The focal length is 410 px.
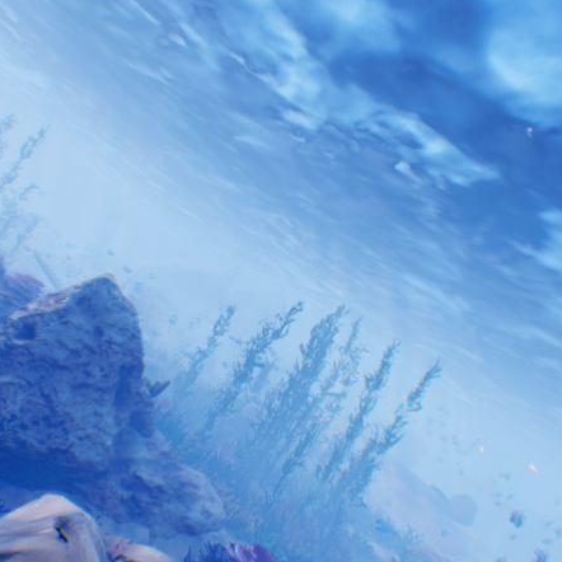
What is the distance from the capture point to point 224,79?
15.1 meters

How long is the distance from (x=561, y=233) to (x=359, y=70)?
749 cm

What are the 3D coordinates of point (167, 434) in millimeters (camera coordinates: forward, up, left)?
(13569, -5154, 3869)

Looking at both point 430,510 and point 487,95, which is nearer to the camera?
point 487,95

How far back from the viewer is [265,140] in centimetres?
1780

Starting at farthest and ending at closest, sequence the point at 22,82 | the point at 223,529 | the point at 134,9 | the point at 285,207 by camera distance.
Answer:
the point at 22,82
the point at 285,207
the point at 134,9
the point at 223,529

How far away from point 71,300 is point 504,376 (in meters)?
31.1

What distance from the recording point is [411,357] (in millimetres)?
46403

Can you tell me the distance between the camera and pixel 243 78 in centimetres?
1427

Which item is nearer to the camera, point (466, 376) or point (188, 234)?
point (466, 376)

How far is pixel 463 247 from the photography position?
16.4 metres

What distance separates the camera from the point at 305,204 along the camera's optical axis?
72.1 feet

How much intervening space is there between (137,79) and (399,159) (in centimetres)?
1401

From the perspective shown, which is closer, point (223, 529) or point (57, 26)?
point (223, 529)

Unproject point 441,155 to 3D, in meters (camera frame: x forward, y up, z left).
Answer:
(12.09, 3.66, -4.64)

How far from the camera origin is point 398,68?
10020 mm

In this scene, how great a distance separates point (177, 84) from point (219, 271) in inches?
1459

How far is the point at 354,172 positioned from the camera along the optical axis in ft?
52.1

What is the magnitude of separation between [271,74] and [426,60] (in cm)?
550

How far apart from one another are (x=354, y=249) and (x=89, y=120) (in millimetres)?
25236

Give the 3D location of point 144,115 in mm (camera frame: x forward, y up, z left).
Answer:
(24036, 10032, 8305)

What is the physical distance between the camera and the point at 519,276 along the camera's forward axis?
52.3 feet

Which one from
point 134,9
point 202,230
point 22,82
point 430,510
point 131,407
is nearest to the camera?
point 131,407
